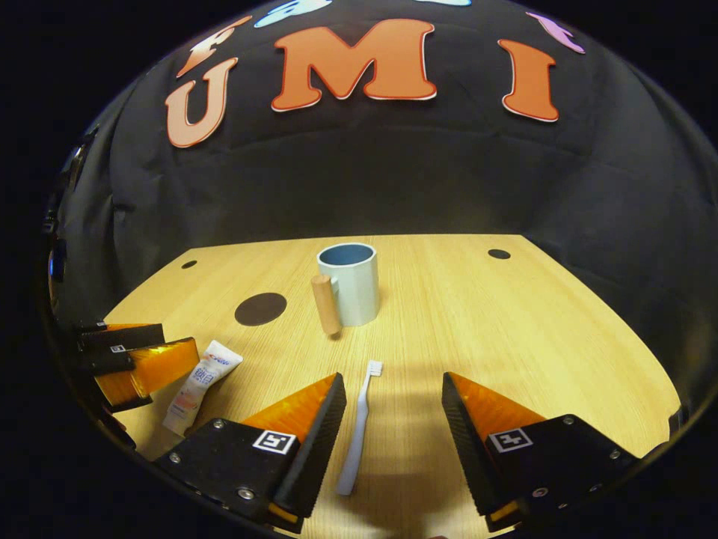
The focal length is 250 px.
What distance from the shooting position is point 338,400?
4.77 inches

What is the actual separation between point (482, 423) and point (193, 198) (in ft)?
2.53

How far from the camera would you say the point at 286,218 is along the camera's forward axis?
1.979ft

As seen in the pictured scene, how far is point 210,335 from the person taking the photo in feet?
0.91

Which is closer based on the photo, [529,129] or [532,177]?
[529,129]

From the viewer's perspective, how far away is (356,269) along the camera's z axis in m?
0.24

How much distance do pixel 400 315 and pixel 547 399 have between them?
0.21 m

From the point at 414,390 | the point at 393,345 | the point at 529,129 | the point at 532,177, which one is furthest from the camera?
the point at 532,177

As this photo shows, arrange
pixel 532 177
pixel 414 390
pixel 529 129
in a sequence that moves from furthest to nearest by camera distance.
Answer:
pixel 532 177 > pixel 529 129 > pixel 414 390

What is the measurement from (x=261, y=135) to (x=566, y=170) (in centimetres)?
75.7

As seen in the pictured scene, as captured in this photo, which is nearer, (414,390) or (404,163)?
(414,390)

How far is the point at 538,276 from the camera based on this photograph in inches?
13.79

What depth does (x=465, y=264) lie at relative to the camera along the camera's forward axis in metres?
0.41

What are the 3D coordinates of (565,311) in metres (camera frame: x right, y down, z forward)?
(0.300, 0.069, 0.251)

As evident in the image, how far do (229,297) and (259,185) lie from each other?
1.124ft

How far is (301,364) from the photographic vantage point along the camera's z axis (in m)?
0.23

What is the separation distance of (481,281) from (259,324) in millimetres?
343

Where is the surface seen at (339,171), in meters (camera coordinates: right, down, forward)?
(-0.051, -0.253, 0.508)

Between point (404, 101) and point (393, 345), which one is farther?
point (404, 101)

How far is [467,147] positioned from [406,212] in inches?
9.12

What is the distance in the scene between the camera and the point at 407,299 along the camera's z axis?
32.5cm

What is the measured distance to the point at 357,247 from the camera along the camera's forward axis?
28.4 cm

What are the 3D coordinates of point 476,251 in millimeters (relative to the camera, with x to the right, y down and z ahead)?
(249, -46, 467)
